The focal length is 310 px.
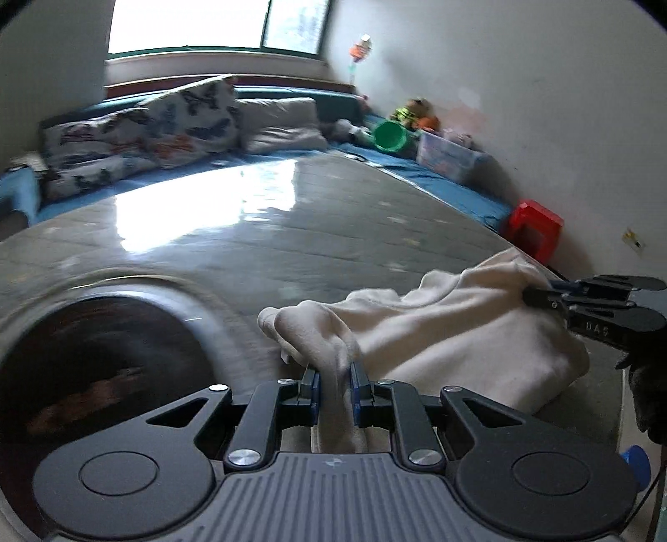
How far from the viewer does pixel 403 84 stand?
2.068 m

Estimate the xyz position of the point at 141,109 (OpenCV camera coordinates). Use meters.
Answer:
(-1.016, -0.973, 1.188)

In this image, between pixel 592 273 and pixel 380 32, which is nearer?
pixel 592 273

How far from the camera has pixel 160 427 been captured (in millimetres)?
65

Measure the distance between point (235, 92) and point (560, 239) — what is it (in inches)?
88.83

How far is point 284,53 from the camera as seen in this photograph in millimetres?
2301

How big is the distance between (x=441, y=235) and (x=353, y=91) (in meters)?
2.704

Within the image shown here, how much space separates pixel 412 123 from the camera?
2.040m

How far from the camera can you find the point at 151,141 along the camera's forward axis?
4.249ft

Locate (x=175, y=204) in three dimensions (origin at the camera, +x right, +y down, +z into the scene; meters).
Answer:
(-0.224, -0.126, 0.386)

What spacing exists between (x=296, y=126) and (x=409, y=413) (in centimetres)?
210.2

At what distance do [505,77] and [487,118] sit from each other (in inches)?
13.79

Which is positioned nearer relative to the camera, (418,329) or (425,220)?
(418,329)

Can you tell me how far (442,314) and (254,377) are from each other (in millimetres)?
140

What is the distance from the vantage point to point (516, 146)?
1.638m

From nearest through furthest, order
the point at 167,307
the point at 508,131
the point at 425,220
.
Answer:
the point at 167,307, the point at 425,220, the point at 508,131

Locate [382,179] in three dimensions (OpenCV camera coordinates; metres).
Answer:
(0.093, -0.224, 0.573)

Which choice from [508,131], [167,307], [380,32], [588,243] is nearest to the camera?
[167,307]

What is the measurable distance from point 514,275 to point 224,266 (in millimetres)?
274

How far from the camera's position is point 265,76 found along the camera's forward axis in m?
1.950

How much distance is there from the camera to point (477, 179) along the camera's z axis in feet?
6.291

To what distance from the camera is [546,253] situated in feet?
4.986

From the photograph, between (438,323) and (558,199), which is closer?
(438,323)
